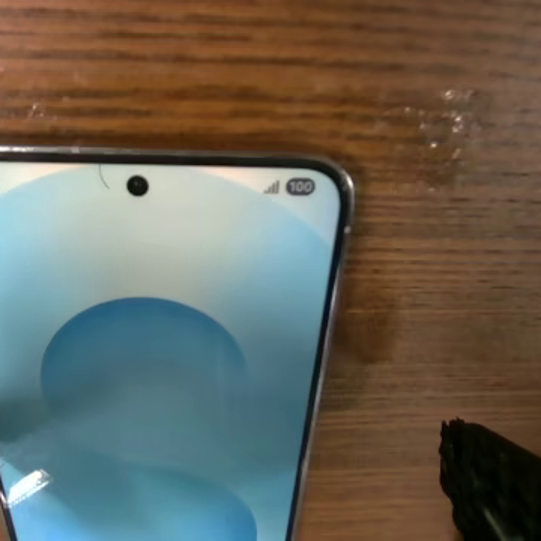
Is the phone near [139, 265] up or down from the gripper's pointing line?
up
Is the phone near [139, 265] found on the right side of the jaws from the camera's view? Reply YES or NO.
NO
